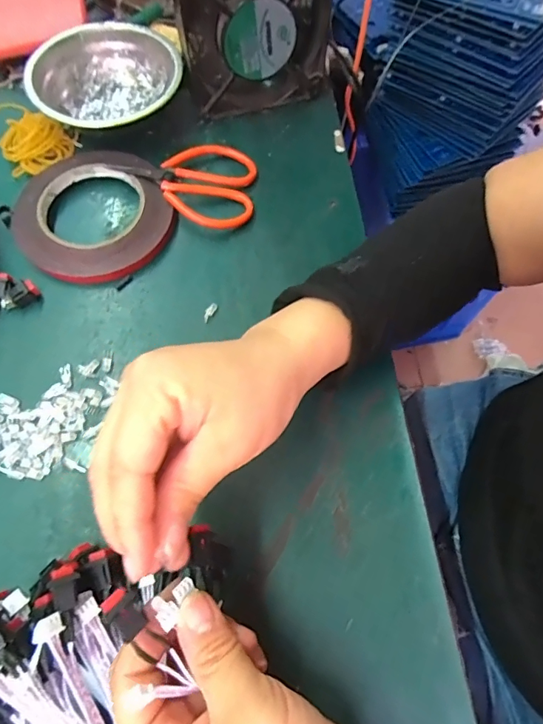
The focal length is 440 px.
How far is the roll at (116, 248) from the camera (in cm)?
35.0
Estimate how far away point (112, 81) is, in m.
0.373
